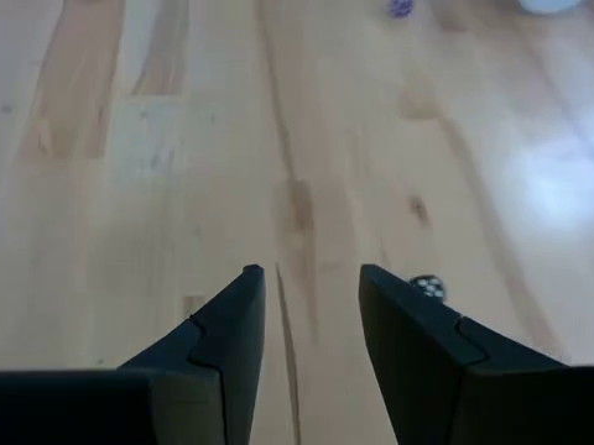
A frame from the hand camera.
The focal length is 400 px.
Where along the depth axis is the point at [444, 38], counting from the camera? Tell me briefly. Seen from the camera, the point at [444, 38] lies at a depth of 319mm.
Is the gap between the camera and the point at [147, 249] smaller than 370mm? yep
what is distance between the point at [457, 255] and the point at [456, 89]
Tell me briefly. The actual distance between the point at [457, 255] and the point at [456, 89] is close to 136mm.
